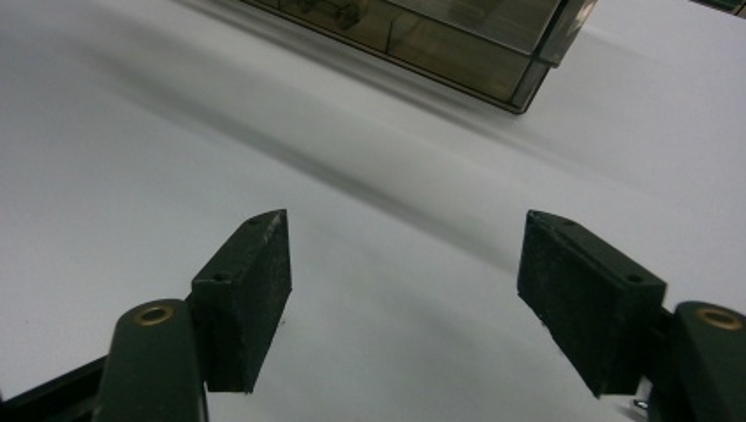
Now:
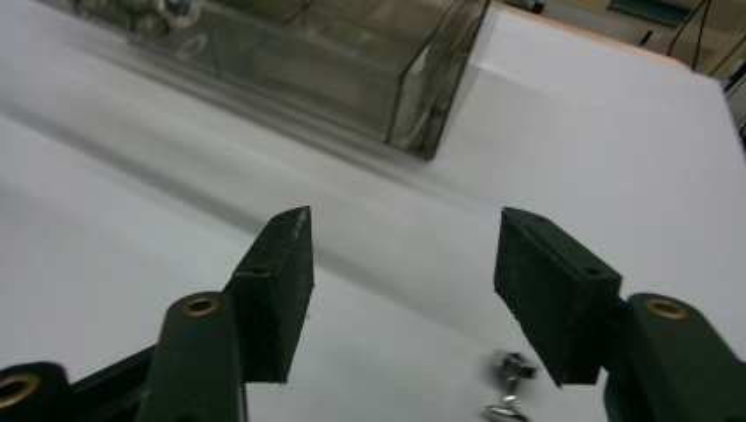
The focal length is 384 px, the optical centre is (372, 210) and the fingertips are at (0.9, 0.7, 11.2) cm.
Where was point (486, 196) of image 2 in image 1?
[583, 156]
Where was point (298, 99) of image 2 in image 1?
[369, 40]
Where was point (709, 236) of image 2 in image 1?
out of view
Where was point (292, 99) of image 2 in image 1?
[363, 40]
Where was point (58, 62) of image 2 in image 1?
out of view
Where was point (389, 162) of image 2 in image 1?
[474, 114]
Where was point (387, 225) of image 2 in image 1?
[479, 182]
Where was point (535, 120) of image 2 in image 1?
[630, 79]
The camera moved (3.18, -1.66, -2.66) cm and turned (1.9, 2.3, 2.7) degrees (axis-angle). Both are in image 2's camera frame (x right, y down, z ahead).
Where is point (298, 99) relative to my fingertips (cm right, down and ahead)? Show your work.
Match in image 1: (369, 40)
Lens distortion: small
Without the rotation = (369, 40) rotated by (-1.9, -2.3, -2.7) degrees = (346, 55)
Parallax in x = 346 - 298 = 48 px
Pixels from centre = 346 - 372 = -26 px
Depth = (focal length * move right - pixels from centre * move ahead) / parallax = (384 * 3.18 - (-26) * (-2.66)) / 48 = (1221.12 - 69.16) / 48 = 1151.96 / 48 = 24.0 cm
Right of the camera = (x - centre x) * depth / focal length = (298 - 372) * 24.0 / 384 = -4.6 cm
Down from the camera = (y - centre y) * depth / focal length = (99 - 210) * 24.0 / 384 = -6.9 cm
From the fingertips = (right, down, depth) - fingertips = (-4.6, -6.9, 24.0) - (0.9, 0.7, 11.2) = (-5.5, -7.6, 12.8) cm
Is that point where the fingertips would close? no
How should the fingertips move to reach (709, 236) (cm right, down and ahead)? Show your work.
Match in image 1: out of view, so can't triangulate
Estimated depth ≈ 22.2 cm
Right of the camera ≈ 19.7 cm
Down from the camera ≈ 1.5 cm
From the fingertips = (right, down, depth) - fingertips = (19.7, 1.5, 22.2) - (0.9, 0.7, 11.2) = (18.8, 0.8, 11.0) cm
Is that point where the fingertips would close? no
